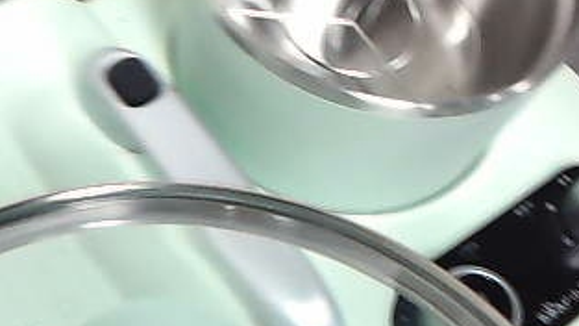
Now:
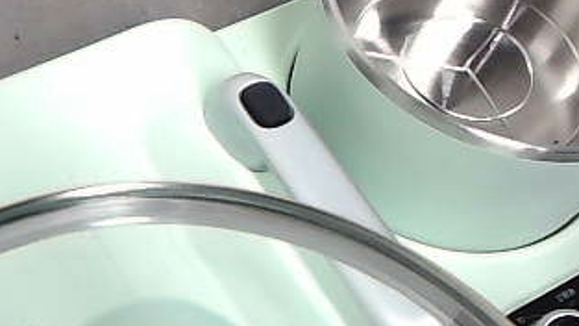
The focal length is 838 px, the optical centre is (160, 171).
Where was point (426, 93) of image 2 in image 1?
[313, 51]
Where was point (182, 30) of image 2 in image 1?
[47, 3]
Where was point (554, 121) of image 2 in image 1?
[446, 66]
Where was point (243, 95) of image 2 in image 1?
[110, 73]
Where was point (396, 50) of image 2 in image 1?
[279, 7]
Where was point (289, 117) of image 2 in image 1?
[157, 94]
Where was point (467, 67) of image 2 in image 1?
[352, 19]
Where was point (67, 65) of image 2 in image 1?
out of view
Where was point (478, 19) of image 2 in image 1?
out of view
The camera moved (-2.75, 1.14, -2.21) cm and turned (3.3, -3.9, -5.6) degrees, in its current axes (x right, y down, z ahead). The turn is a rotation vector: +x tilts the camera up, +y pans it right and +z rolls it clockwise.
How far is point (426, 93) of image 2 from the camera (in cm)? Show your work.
Match in image 1: (313, 51)
Lens distortion: small
Without the rotation = (313, 51) rotated by (-3.3, 3.9, 5.6) degrees = (380, 117)
Disparity in x = 380 - 426 = -46 px
Pixels from centre = 380 - 160 = 220 px
Depth = (focal length * move right - pixels from centre * move ahead) / disparity = (838 * (-2.75) - 220 * (-2.21)) / (-46) = (-2304.5 - (-486.2)) / (-46) = -1818.3 / (-46) = 39.5 cm
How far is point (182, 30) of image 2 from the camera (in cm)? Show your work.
Match in image 1: (47, 3)
Lens distortion: small
Without the rotation = (47, 3) rotated by (-3.3, 3.9, 5.6) degrees = (120, 46)
Disparity in x = 120 - 182 = -62 px
Pixels from centre = 120 - 160 = -40 px
Depth = (focal length * move right - pixels from centre * move ahead) / disparity = (838 * (-2.75) - (-40) * (-2.21)) / (-62) = (-2304.5 - 88.4) / (-62) = -2392.9 / (-62) = 38.6 cm
